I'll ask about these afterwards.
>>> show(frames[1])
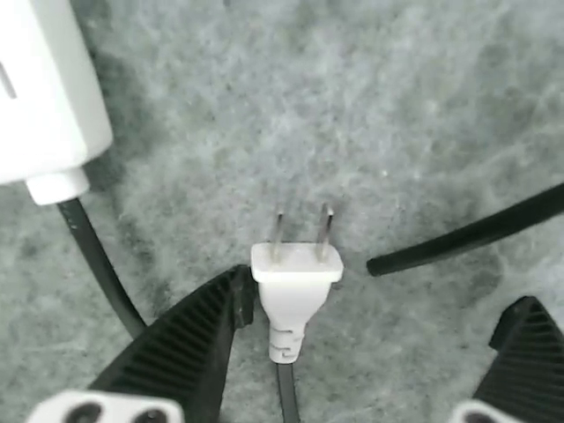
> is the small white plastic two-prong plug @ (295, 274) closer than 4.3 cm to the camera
No
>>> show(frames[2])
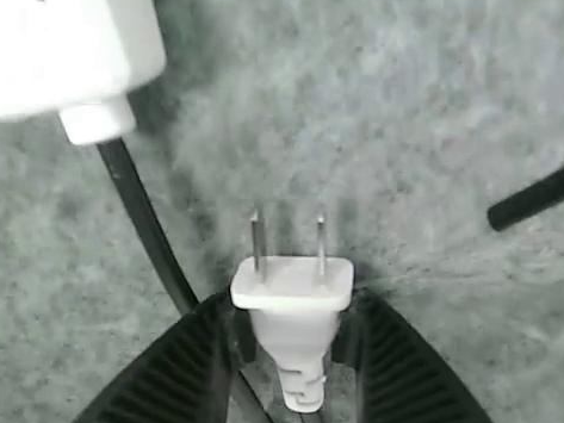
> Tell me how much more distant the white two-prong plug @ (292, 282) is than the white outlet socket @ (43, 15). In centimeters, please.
2.7 cm
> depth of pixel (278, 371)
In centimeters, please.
11.7 cm
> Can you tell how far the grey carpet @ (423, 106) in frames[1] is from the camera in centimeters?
10.2 cm
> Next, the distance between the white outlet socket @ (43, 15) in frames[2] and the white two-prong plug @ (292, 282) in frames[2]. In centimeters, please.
6.1 cm
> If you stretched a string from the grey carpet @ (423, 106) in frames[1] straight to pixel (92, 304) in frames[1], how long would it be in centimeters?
10.8 cm
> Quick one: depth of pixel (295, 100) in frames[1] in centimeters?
9.9 cm
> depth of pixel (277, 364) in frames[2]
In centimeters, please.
11.6 cm
